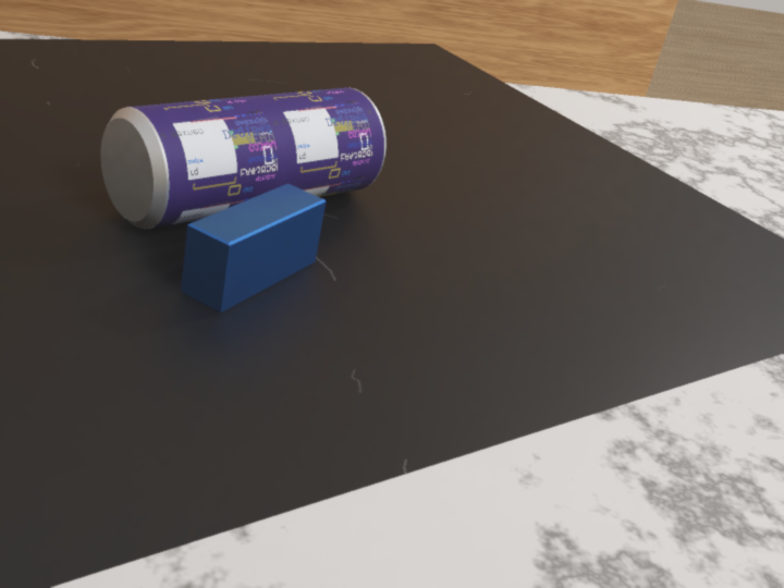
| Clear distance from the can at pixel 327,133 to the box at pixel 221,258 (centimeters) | 1.6cm |
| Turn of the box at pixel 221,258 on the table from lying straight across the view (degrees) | 59 deg |
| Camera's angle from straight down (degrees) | 61 deg |
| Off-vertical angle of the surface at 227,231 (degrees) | 90 deg |
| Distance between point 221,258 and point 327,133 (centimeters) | 11.3cm |
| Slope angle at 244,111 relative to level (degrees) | 16 deg |
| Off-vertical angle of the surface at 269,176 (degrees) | 1 deg |
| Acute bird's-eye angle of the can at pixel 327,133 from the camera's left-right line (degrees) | 43 deg |
